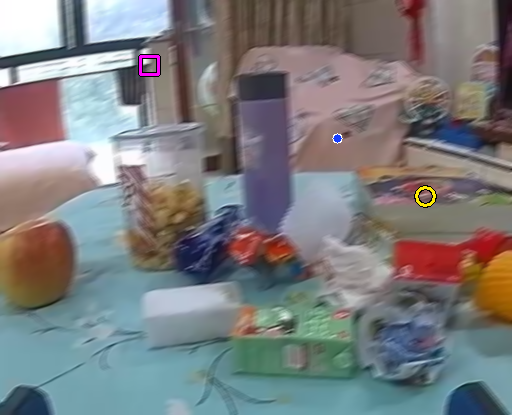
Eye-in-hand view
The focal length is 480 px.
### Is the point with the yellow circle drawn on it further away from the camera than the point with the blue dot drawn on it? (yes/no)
No

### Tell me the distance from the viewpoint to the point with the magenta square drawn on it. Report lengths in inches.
About 148.4 inches

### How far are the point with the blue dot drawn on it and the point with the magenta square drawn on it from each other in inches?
About 84.4 inches

